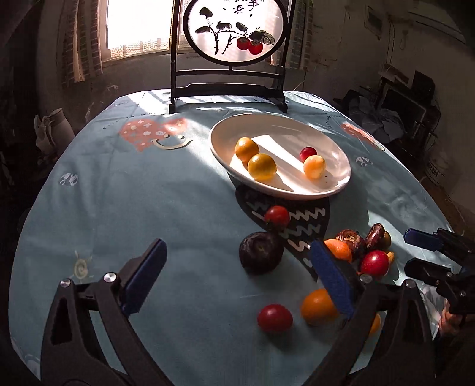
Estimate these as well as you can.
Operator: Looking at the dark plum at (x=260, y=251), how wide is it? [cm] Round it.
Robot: 4 centimetres wide.
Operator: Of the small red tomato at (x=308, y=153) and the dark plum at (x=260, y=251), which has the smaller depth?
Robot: Closer: the dark plum
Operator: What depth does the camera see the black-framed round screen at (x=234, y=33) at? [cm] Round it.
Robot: I'd say 39 centimetres.
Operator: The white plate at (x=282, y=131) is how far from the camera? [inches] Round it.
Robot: Looks like 15 inches.
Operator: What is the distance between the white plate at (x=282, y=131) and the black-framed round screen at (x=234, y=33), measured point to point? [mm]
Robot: Just about 338 millimetres.
